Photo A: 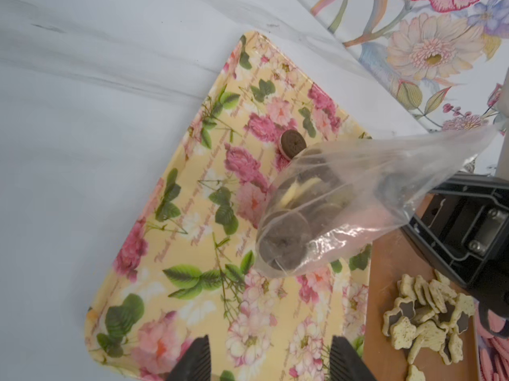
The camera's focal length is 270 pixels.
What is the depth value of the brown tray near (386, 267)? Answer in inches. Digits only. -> 11.8
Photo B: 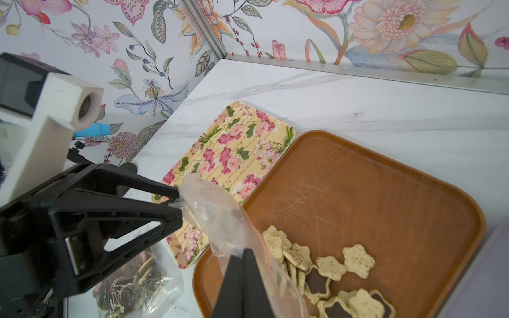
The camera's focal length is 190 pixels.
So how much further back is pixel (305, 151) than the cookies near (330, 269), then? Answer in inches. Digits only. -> 4.1
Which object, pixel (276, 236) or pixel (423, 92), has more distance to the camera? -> pixel (423, 92)
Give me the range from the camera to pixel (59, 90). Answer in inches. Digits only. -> 4.0
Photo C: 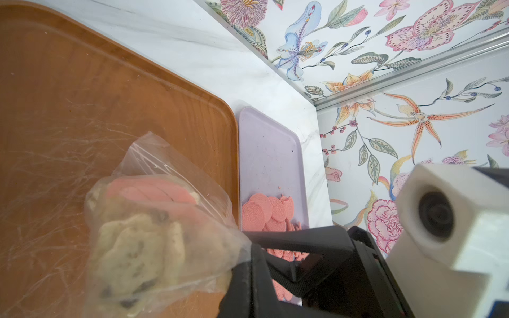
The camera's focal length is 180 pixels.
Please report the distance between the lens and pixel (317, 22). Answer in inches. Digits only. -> 14.3
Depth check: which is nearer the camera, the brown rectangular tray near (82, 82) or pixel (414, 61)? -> brown rectangular tray near (82, 82)
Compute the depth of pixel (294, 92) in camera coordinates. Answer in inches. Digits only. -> 19.4
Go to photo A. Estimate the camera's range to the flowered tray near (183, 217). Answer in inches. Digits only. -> 7.8
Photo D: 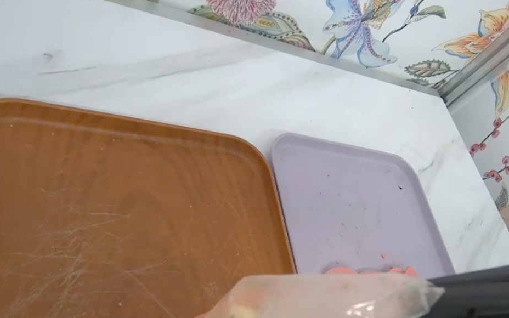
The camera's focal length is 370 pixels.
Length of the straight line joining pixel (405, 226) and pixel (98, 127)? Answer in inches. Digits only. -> 12.8
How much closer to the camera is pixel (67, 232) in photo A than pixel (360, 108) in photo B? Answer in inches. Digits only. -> 6.5
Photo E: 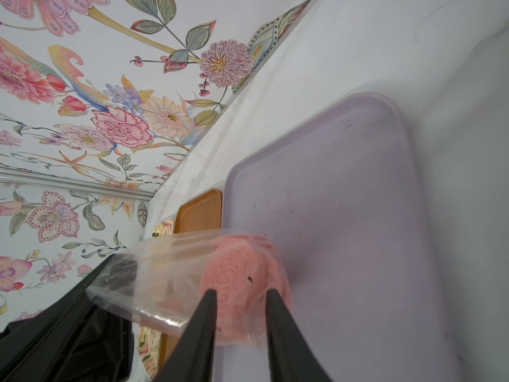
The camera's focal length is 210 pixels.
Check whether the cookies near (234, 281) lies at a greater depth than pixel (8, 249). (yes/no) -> No
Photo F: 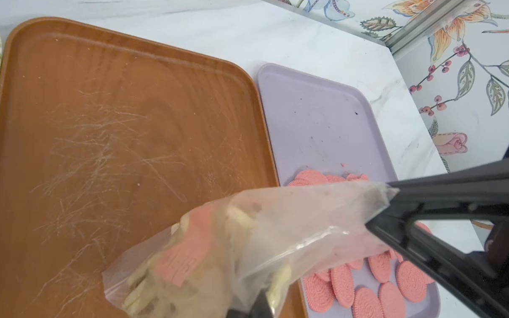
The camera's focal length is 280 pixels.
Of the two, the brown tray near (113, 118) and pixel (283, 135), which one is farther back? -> pixel (283, 135)
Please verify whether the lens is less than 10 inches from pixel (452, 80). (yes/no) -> No
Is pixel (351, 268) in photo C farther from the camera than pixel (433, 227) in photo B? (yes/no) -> No
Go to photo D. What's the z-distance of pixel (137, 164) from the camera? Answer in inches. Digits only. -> 11.3
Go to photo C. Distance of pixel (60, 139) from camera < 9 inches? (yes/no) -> Yes
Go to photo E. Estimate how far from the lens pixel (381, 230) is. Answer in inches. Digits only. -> 5.5
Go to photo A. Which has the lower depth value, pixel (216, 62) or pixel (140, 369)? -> pixel (140, 369)
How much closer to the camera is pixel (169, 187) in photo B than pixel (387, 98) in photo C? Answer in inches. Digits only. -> 15.8
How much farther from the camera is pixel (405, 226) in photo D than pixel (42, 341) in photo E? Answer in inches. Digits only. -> 12.2
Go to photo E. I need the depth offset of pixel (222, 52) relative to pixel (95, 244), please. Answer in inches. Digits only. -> -17.3
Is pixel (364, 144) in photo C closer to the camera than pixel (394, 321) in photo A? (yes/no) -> No
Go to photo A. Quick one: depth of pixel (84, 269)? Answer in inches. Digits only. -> 6.4
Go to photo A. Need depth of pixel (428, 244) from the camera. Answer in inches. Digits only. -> 6.3
